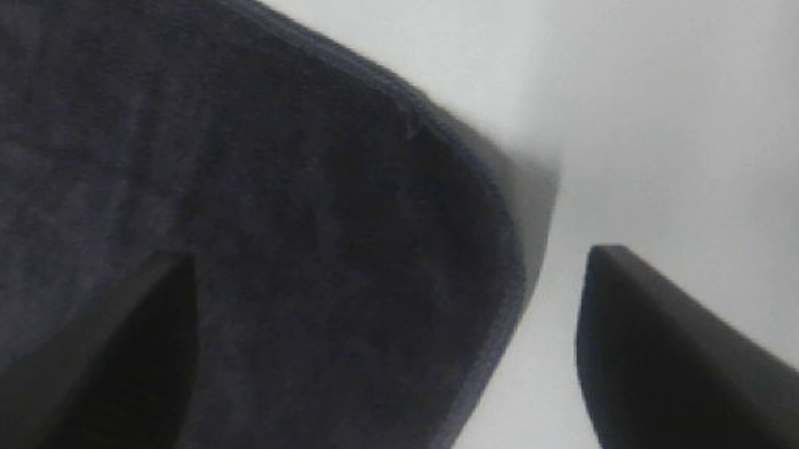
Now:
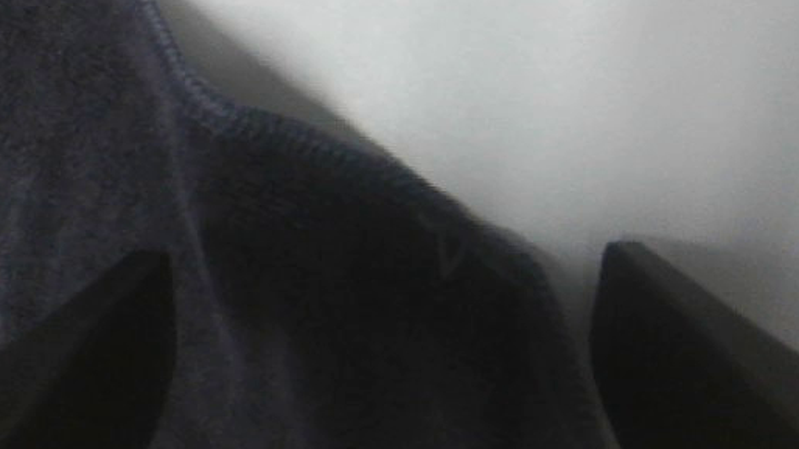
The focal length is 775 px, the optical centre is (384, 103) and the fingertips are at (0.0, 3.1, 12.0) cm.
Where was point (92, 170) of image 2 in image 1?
[177, 87]
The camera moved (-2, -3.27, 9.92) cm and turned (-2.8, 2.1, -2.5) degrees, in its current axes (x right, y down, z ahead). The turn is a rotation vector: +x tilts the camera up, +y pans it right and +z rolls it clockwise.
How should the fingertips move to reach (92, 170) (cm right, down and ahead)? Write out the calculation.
Match in image 1: (177, 87)
Lens distortion: small
Without the rotation = (177, 87) rotated by (2.8, -2.1, 2.5) degrees = (147, 39)
Shift in y = 39 - 170 = -131 px
Pixels from centre = 39 - 103 = -64 px
Depth = (focal length * move down - pixels from centre * move ahead) / shift = (775 * (-3.27) - (-64) * 9.92) / (-131) = (-2534.25 - (-634.88)) / (-131) = -1899.37 / (-131) = 14.5 cm
Right of the camera = (x - centre x) * depth / focal length = (92 - 384) * 14.5 / 775 = -5.5 cm
Down from the camera = (y - centre y) * depth / focal length = (170 - 103) * 14.5 / 775 = 1.3 cm
Offset = (right, down, depth) - fingertips = (-5.5, 1.3, 14.5) - (0.0, 3.1, 12.0) = (-5.5, -1.8, 2.5) cm
Between the fingers? no
